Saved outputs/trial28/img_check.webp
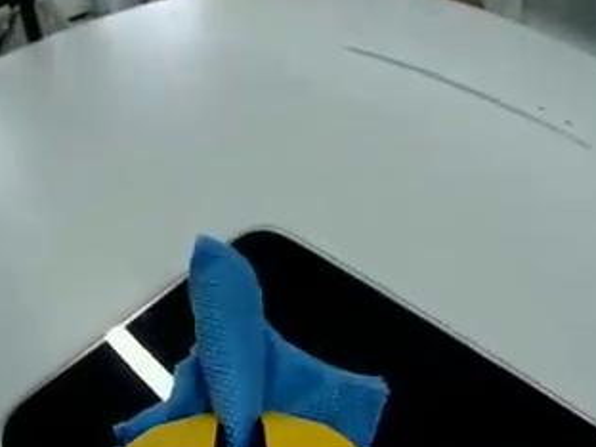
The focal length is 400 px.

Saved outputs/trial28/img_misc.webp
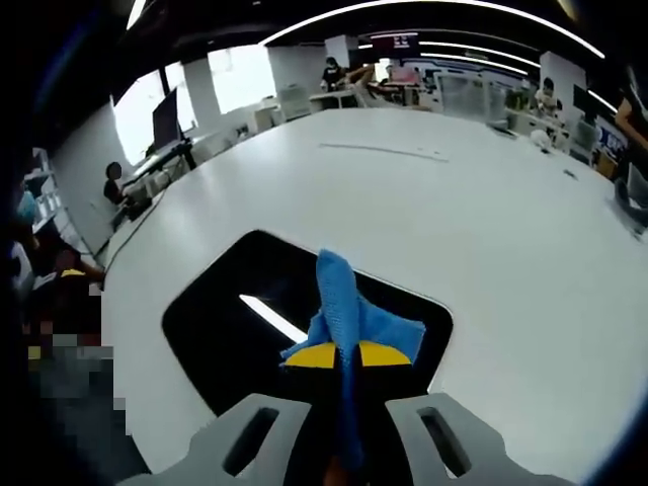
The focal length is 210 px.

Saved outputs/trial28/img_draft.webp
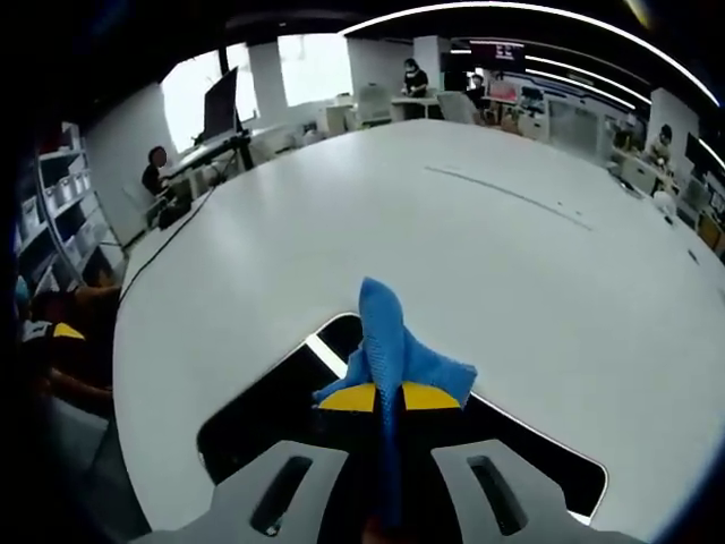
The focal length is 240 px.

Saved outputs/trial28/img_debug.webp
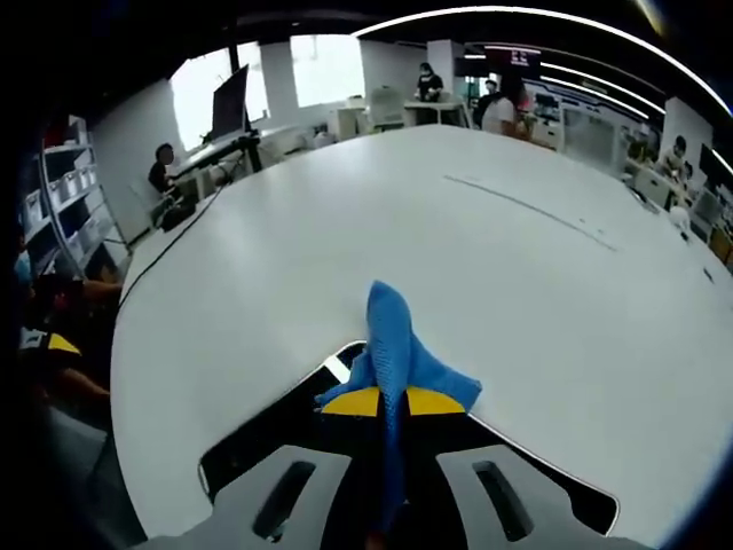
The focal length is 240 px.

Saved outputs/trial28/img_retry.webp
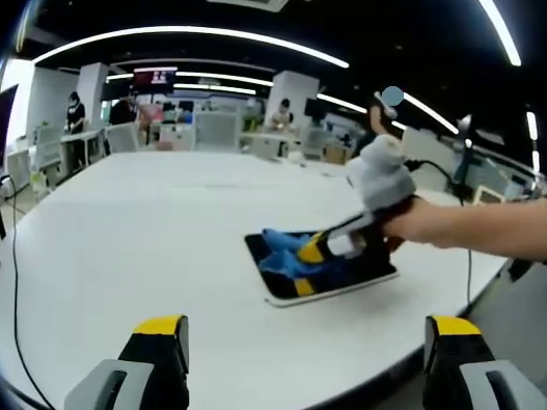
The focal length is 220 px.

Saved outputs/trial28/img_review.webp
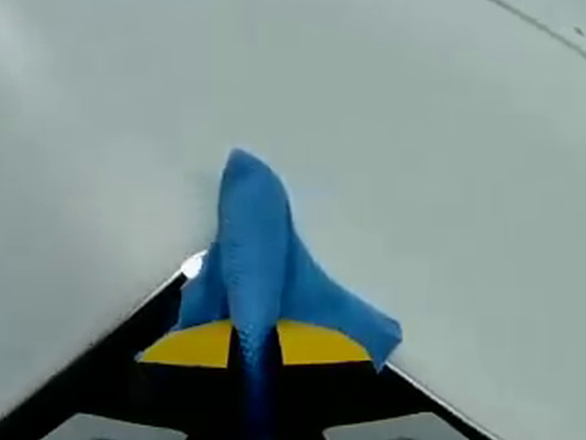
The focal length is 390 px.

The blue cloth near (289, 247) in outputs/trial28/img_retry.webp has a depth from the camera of 313 mm.
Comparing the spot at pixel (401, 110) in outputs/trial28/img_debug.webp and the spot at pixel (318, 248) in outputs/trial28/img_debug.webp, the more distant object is the spot at pixel (401, 110) in outputs/trial28/img_debug.webp.
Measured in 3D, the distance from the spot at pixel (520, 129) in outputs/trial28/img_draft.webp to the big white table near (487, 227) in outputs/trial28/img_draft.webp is 2292 mm.
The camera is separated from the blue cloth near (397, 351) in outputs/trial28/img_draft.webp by 118 mm.
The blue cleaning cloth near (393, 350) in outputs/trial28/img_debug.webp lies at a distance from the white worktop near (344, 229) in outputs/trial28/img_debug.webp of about 184 mm.
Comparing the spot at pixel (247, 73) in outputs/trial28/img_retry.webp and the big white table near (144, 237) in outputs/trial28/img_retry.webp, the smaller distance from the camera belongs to the big white table near (144, 237) in outputs/trial28/img_retry.webp.
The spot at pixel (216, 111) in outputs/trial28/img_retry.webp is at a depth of 1764 mm.
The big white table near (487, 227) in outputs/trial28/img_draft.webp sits 243 mm from the camera.
